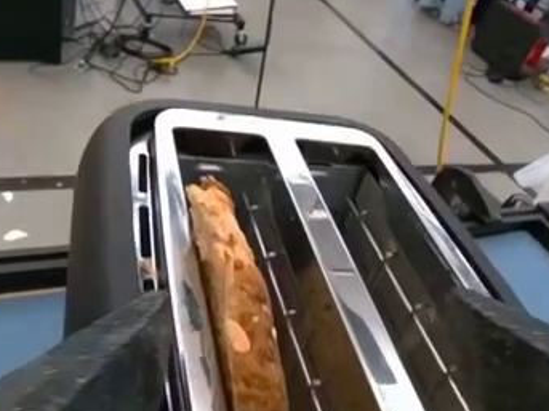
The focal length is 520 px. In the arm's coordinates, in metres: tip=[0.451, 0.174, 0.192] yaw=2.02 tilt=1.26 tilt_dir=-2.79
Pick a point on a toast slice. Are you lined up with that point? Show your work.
Toast slice: pixel (234, 320)
Going straight down, the gripper lands at: (291, 352)
Error right in the picture ≈ -0.015 m
Error up in the picture ≈ 0.004 m
Picture right, in the arm's axes = (cos(yaw), sin(yaw)) = (cos(2.02), sin(2.02)) = (-0.434, 0.901)
Picture up, in the arm's axes = (-sin(yaw), cos(yaw)) = (-0.901, -0.434)
Move = error right × picture right + error up × picture up = -0.015 × (-0.434, 0.901) + 0.004 × (-0.901, -0.434) = (0.003, -0.015) m
Goal = tip + move = (0.451, 0.174) + (0.003, -0.015) = (0.454, 0.159) m
Distance to move = √(0.003² + (-0.015)²) = 0.015 m
Lined up (within 0.02 m)? 0.015 < 0.02, so yes
